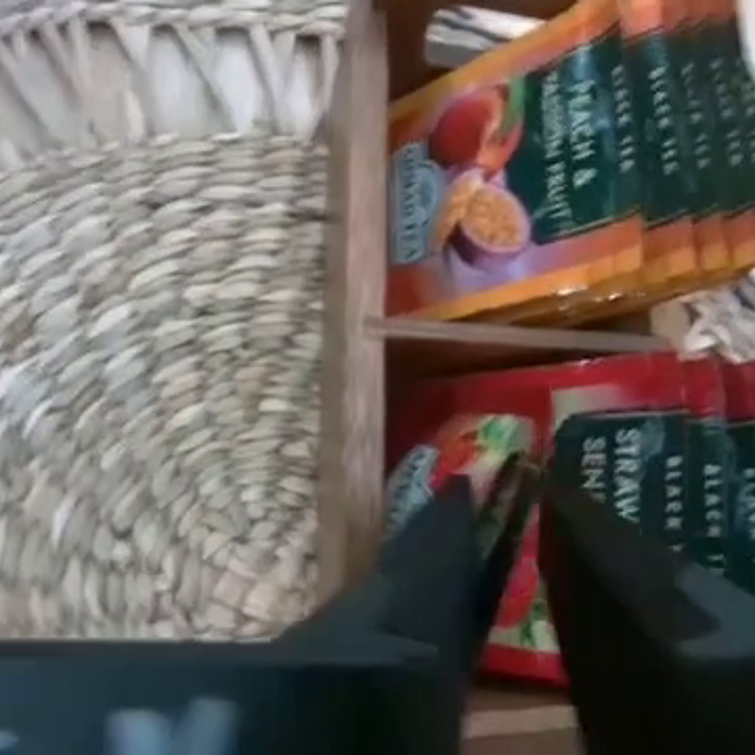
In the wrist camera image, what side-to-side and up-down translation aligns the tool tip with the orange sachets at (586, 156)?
Right 2.0 cm and up 5.0 cm.
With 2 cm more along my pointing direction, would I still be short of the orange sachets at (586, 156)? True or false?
True.
